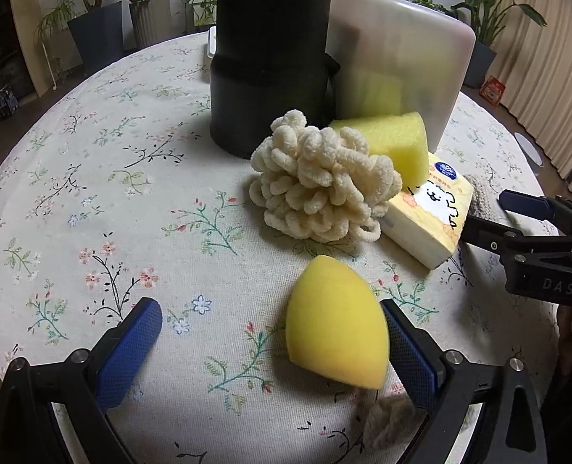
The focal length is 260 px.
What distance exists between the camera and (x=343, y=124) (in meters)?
0.16

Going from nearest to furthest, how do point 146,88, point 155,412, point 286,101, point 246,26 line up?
point 155,412 → point 246,26 → point 286,101 → point 146,88

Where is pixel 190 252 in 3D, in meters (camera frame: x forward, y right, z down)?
(0.127, -0.049, 0.011)

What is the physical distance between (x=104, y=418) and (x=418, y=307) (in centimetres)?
14.3

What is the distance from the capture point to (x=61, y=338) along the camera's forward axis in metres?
0.09

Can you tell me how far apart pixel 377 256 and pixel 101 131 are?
244mm

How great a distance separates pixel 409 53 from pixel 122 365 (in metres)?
0.21

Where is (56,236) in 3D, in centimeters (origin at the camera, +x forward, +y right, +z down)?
(11.8, -14.7, 0.3)

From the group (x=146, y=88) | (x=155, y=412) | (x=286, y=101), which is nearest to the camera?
(x=155, y=412)

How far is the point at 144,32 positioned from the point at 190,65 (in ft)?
5.19

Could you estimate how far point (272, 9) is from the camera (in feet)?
0.31

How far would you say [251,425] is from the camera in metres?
0.09

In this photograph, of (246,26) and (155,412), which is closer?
(155,412)

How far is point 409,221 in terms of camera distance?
0.12m

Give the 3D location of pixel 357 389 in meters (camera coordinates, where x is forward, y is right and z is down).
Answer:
(0.098, 0.033, 0.071)

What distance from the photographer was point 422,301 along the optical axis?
12.5 cm

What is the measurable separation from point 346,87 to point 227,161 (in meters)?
0.10

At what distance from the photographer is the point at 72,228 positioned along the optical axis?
12.3cm

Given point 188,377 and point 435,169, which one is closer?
point 188,377

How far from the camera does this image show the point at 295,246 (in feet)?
0.45

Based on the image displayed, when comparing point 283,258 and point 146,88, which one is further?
point 146,88

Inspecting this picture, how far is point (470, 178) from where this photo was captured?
0.17 meters

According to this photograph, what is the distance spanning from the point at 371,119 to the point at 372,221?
0.249 ft
